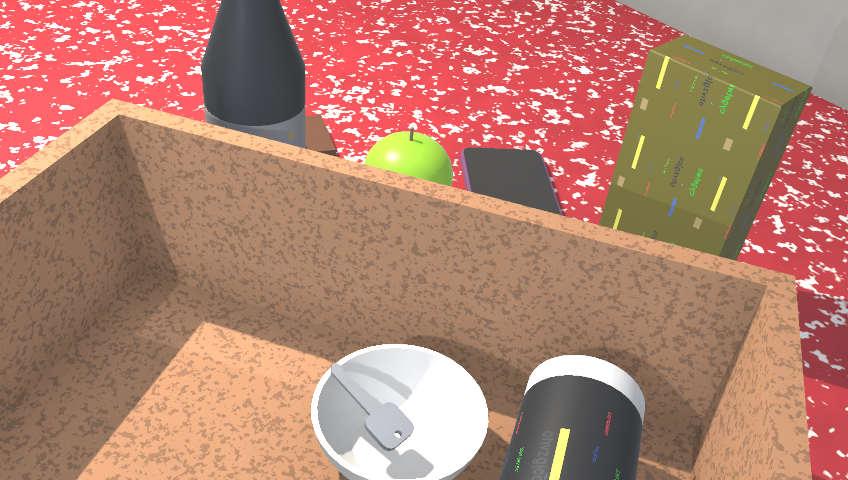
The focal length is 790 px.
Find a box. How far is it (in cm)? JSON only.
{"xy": [701, 147], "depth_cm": 45.6}
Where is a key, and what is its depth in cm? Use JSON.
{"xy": [379, 417], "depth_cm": 40.7}
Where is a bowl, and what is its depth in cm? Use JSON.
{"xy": [421, 396], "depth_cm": 44.1}
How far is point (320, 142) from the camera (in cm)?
64.5
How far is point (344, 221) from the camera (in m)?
0.438
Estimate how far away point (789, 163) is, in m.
0.713
